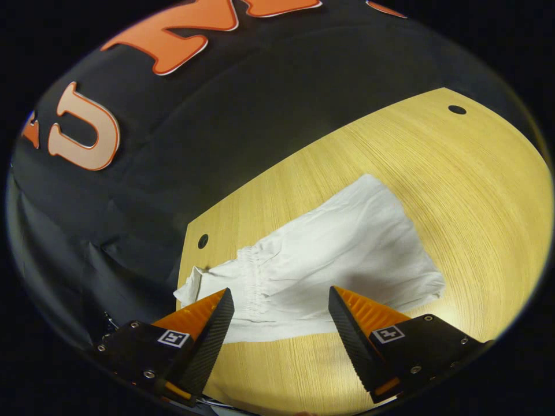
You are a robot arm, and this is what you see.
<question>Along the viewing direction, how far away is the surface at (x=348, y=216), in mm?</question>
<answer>253</answer>
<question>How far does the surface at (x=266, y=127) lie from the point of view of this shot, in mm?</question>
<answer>398</answer>
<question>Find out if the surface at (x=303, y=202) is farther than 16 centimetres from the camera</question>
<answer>yes</answer>
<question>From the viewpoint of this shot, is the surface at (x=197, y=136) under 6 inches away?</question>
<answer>no</answer>
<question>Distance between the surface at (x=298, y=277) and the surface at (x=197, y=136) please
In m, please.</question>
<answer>0.389</answer>
